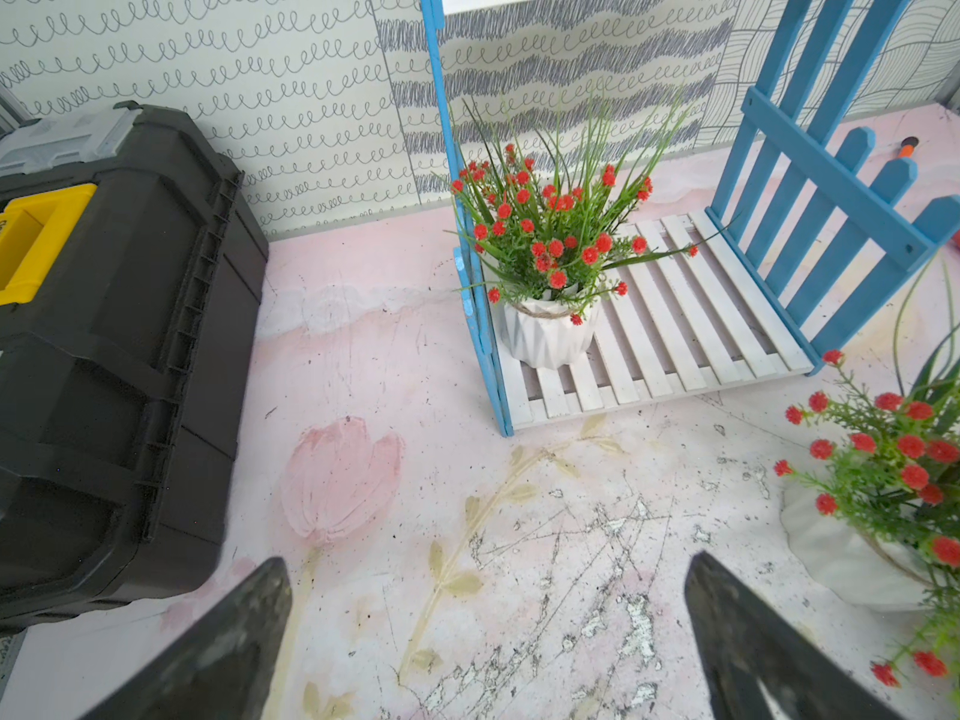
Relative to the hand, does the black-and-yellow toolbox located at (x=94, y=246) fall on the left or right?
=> left
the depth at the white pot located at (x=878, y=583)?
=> 248 mm
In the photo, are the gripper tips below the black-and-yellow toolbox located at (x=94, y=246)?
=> yes
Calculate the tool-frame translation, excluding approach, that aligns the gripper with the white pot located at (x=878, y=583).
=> right: 239 mm; down: 144 mm
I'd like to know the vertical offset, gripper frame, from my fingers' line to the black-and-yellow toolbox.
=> up: 21 mm
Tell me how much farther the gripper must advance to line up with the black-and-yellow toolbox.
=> 222 mm
